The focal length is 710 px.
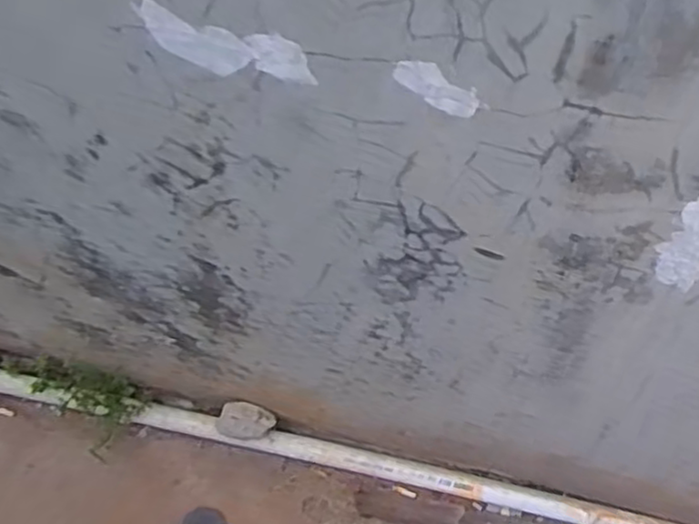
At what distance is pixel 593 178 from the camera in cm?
55.0

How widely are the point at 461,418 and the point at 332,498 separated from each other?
436mm

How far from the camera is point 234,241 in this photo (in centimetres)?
85.9

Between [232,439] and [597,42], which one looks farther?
[232,439]

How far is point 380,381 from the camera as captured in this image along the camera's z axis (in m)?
1.110

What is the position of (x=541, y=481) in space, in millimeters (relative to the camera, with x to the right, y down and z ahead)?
(380, 437, 1352)

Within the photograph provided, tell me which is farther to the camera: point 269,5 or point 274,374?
point 274,374

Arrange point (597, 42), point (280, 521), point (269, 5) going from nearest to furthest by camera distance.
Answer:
point (597, 42), point (269, 5), point (280, 521)

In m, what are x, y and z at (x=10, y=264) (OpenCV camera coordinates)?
(-0.481, 0.007, 1.148)

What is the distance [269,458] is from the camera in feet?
4.907

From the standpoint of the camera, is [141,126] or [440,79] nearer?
[440,79]

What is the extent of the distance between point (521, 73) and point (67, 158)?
1.687 feet

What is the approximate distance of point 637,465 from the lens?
3.595 ft

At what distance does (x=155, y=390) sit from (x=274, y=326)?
22.87 inches

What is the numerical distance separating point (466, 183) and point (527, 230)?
78 millimetres

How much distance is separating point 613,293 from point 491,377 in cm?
31.1

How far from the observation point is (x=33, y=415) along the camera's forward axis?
5.307 feet

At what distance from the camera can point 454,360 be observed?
3.162 ft

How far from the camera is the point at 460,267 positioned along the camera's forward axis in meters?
0.744

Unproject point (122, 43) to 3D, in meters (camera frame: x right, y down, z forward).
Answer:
(-0.173, -0.171, 0.618)

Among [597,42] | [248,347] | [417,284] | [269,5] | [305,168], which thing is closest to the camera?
[597,42]

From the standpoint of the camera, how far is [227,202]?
2.560ft

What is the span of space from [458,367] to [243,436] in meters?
0.625
